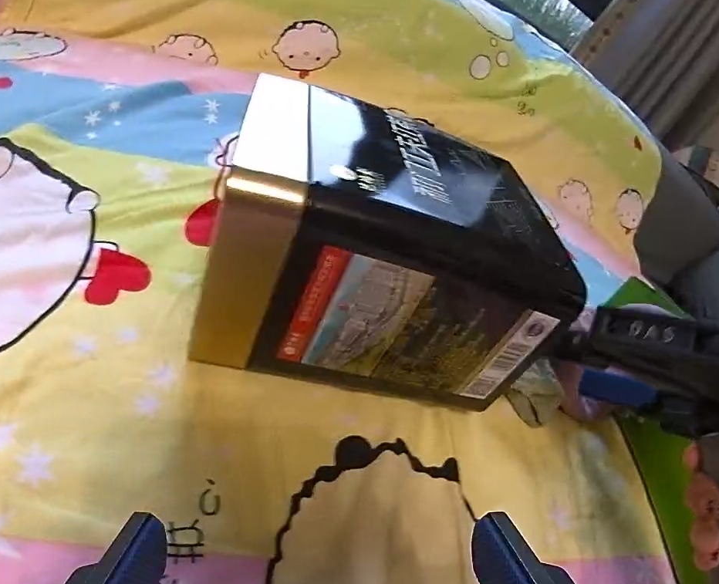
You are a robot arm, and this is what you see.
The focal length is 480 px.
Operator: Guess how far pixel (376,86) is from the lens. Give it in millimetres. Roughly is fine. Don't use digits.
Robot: five hundred thirty millimetres
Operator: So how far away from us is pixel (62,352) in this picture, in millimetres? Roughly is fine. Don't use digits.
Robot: one hundred sixty millimetres
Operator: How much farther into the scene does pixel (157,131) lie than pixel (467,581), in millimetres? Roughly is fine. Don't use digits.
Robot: one hundred thirty-three millimetres
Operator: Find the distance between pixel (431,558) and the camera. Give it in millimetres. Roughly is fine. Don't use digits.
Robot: one hundred sixty-six millimetres
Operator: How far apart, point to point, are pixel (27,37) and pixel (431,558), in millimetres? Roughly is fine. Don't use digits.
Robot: five hundred thirty-four millimetres
